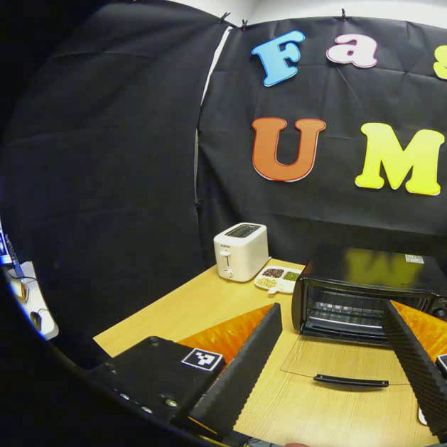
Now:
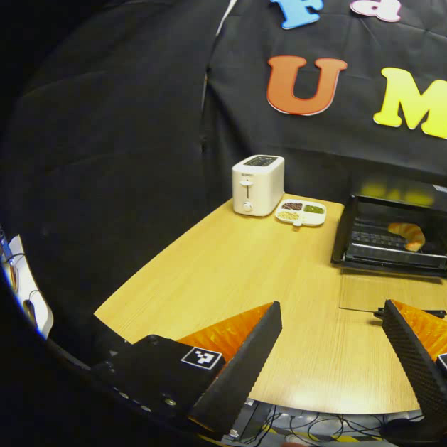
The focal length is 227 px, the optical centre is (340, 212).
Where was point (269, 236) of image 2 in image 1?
[246, 302]
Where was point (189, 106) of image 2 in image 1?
[183, 171]
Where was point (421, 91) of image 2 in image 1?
[403, 146]
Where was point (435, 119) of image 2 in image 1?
[419, 175]
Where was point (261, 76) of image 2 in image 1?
[246, 140]
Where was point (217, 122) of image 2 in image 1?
[210, 185]
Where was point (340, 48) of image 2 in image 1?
[318, 105]
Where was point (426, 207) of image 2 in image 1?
[381, 288]
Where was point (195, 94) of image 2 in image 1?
[188, 157]
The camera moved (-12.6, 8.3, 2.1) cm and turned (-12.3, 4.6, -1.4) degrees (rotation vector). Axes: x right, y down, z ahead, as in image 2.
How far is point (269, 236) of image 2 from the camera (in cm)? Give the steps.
Match in image 1: (246, 302)
Lens distortion: too large to triangulate
Depth by eye ≈ 52.4 cm
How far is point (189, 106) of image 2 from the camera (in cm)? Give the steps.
Match in image 1: (183, 171)
Lens distortion: too large to triangulate
Depth by eye ≈ 59.6 cm
